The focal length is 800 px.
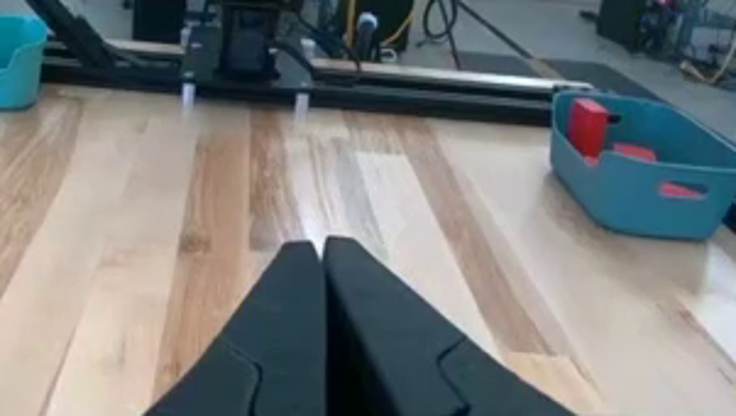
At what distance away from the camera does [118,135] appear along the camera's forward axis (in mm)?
625

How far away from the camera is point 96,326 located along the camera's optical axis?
0.40 metres

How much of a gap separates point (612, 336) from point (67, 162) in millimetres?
382

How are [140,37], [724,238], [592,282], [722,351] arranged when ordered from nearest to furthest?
[722,351], [592,282], [724,238], [140,37]

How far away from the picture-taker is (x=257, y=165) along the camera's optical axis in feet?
2.03

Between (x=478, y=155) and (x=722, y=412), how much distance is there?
0.33 meters

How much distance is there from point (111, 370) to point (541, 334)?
236 mm

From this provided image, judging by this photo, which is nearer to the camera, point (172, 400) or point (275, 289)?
point (172, 400)

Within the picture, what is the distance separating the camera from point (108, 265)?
44.9 centimetres

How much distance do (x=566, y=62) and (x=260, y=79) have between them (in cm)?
347.6

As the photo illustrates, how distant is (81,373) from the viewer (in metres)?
0.36

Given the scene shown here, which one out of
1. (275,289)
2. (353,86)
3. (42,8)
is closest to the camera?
(275,289)

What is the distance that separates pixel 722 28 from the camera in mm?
4600

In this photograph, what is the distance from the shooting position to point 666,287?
542 mm

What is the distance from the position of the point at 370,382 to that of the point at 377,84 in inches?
30.33

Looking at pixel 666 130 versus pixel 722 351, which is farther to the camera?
pixel 666 130

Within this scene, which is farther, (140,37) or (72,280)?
(140,37)

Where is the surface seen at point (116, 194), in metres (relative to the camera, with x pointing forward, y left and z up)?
(0.530, 0.174, 0.009)

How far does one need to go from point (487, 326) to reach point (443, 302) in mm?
28

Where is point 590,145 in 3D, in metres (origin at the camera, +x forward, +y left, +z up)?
(0.657, -0.170, 0.050)

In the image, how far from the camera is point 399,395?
2.70 inches

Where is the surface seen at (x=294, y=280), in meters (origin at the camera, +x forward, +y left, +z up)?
(0.093, 0.009, -0.008)

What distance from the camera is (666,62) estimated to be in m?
4.59
